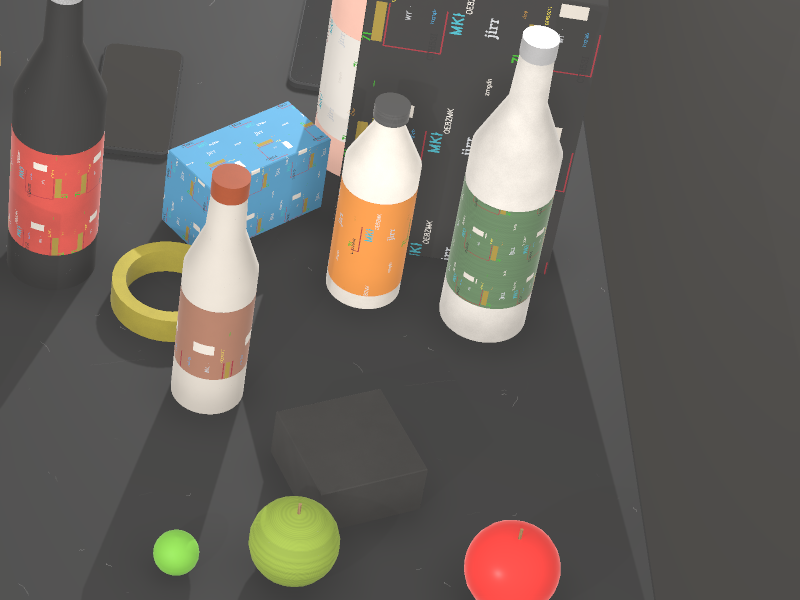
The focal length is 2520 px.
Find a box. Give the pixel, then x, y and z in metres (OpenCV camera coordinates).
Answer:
(271, 160), at (-0.111, -0.121, 2.176)

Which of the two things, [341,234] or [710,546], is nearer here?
[341,234]

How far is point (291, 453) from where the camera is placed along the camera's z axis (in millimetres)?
1989

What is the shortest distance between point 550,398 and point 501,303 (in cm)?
9.1

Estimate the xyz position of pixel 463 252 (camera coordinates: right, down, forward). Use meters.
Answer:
(0.053, -0.040, 2.112)

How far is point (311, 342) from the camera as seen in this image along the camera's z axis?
2.13 meters

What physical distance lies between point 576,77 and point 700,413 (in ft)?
2.53

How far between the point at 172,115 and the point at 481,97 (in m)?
0.35

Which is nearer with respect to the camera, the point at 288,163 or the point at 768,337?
the point at 288,163

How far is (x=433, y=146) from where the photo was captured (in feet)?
7.05

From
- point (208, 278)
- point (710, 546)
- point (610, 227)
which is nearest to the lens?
point (208, 278)

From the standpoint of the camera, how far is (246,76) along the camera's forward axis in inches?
93.99

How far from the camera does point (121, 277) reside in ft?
6.98

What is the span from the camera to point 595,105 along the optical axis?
3.49m

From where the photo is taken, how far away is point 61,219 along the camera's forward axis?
208.5 cm

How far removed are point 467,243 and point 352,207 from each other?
0.331ft

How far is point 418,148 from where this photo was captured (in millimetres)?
2150

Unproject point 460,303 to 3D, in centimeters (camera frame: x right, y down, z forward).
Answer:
(5.2, 0.3, 214.4)
